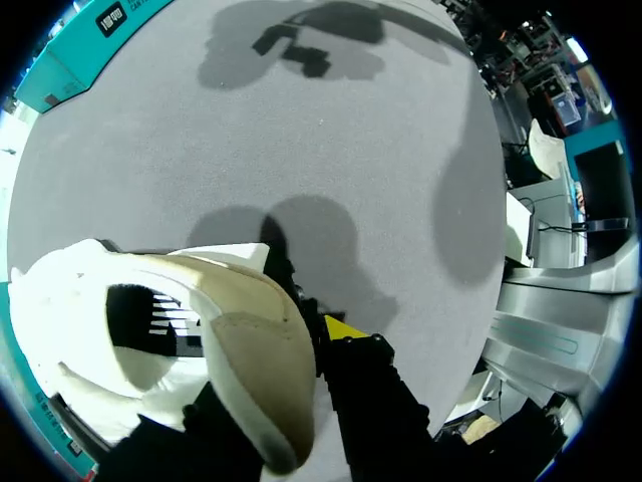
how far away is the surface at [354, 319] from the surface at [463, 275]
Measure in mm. 124 mm.
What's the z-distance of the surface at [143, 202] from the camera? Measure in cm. 13.0 cm.
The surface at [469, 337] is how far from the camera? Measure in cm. 17.5 cm.
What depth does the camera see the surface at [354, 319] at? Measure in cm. 15.4 cm.
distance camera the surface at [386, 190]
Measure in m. 0.161 m.
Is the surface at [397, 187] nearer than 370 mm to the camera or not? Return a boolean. True
